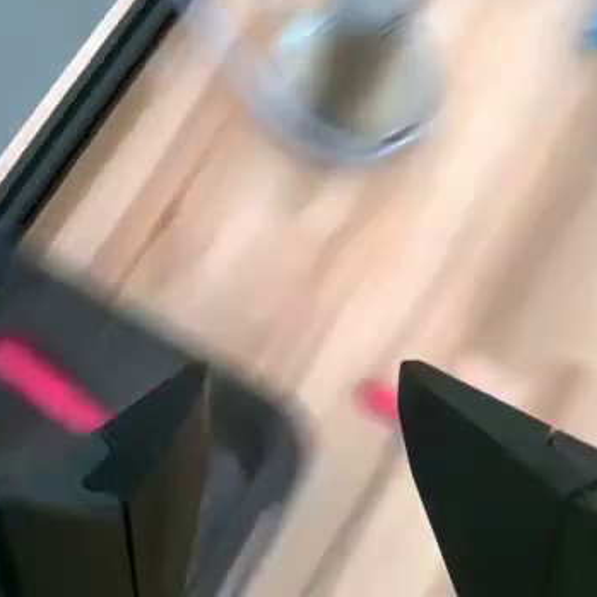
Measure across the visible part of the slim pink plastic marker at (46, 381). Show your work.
True size ~ 2.6 cm
Endpoints: (29, 403), (59, 365)
Size in pixels = sqrt((59 - 29)**2 + (403 - 365)**2) = 48 px
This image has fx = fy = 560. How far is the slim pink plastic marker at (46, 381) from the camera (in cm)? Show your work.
Distance from the camera = focal length * true size / size in pixels = 560 * 2.6 / 48 = 30.3 cm
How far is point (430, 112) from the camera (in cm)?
33.6
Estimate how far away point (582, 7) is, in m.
0.350
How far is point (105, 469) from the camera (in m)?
0.064
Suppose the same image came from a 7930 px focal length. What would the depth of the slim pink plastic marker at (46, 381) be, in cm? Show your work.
Distance from the camera = focal length * true size / size in pixels = 7930 * 2.6 / 48 = 429.5 cm
